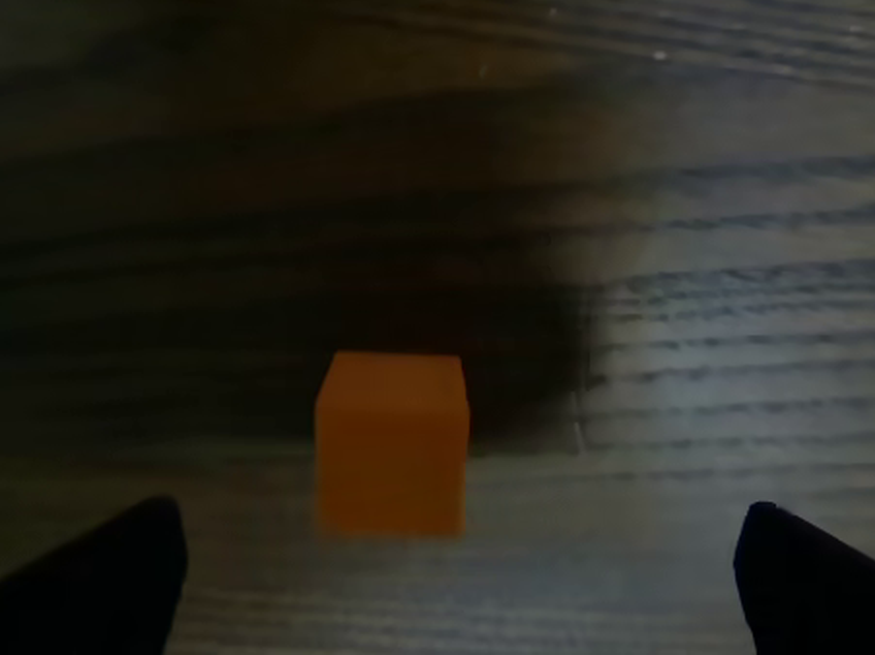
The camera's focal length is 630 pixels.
the orange cube at <392, 440> lateral position vs fingertips = Left: 1.0 cm
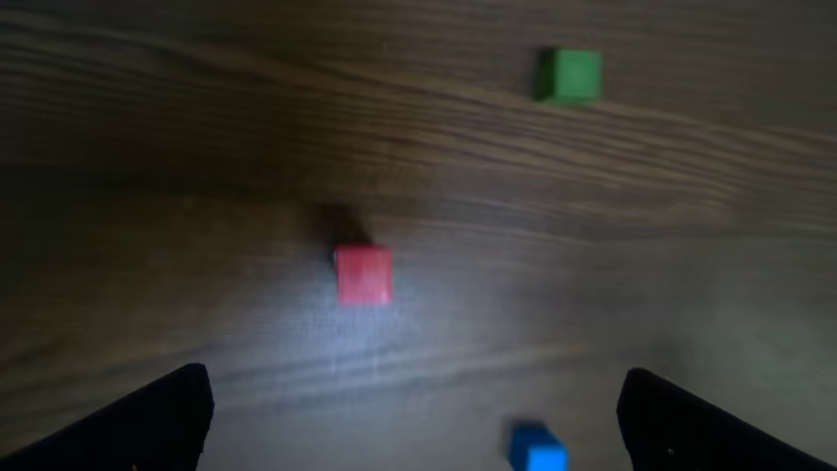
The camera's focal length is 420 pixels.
the red cube at <362, 274> lateral position vs fingertips = Left: 2.6 cm
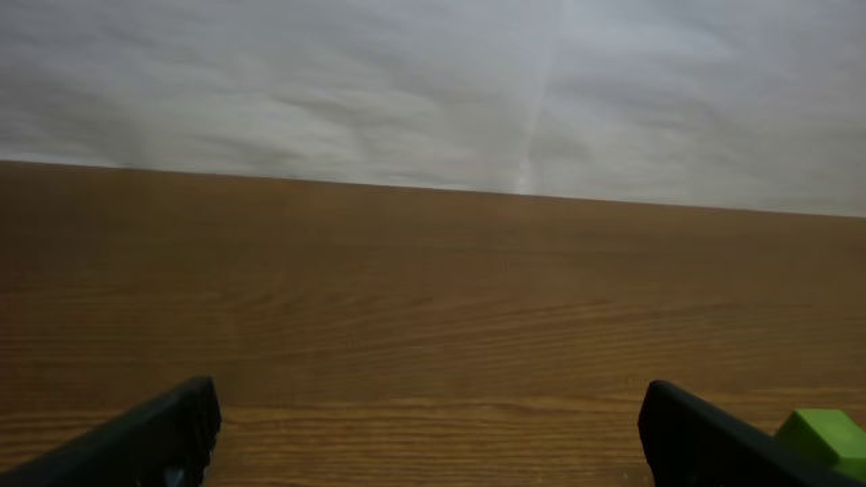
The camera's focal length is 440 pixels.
the green cube at <826, 436> lateral position vs fingertips = Right: 19.0 cm
